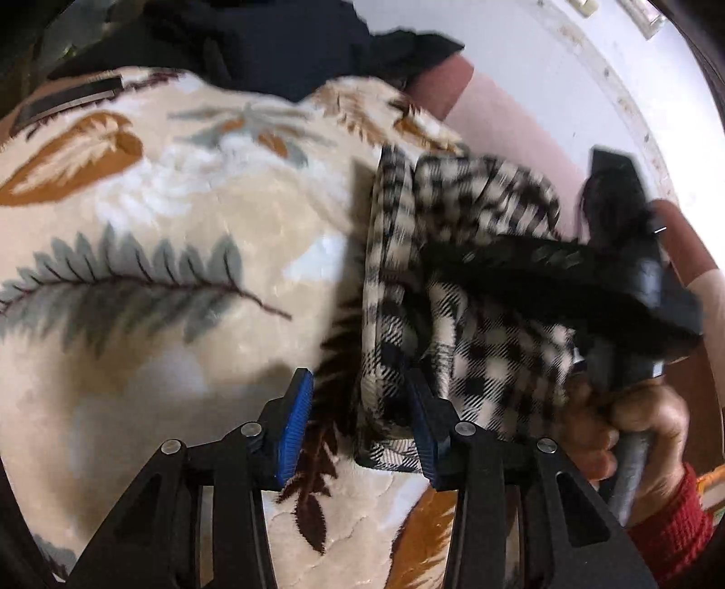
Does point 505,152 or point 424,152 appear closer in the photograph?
point 424,152

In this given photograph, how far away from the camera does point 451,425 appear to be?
0.262ft

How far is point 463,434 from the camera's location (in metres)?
0.073

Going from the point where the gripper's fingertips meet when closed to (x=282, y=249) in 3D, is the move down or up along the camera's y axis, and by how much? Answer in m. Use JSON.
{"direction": "up", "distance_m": 0.068}

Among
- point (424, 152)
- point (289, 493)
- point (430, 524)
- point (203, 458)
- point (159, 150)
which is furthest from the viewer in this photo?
point (424, 152)

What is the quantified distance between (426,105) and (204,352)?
59.5 centimetres

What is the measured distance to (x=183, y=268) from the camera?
0.426 ft

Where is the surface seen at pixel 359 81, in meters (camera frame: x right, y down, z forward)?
(-0.003, -0.374, 0.363)

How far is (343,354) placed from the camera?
161 mm

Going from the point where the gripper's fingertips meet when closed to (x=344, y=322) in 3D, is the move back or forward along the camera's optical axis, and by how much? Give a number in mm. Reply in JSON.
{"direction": "forward", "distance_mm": 42}

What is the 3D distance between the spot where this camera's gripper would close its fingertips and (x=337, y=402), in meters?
0.026

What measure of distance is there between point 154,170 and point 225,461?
0.649 ft

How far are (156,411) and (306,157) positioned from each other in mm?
228

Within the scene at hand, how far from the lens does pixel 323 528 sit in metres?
0.105

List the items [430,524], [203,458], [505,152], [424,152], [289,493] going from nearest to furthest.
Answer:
[203,458] < [289,493] < [430,524] < [424,152] < [505,152]

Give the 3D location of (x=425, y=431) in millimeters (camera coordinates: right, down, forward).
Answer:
(21, 41, 82)

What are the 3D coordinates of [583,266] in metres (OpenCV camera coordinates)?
(0.093, -0.016, 0.090)

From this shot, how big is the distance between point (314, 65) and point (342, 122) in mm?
103

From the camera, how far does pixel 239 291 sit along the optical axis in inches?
5.56

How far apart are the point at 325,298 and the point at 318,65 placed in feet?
1.096

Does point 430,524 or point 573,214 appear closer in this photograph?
point 430,524

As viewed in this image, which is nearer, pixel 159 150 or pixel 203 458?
pixel 203 458

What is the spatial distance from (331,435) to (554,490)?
110 millimetres

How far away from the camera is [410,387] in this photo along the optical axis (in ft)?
0.347

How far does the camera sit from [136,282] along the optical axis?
111 millimetres

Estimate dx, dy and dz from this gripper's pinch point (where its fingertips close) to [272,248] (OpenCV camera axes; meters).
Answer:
(-0.053, -0.068, 0.030)

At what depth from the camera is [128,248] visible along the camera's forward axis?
11.4 cm
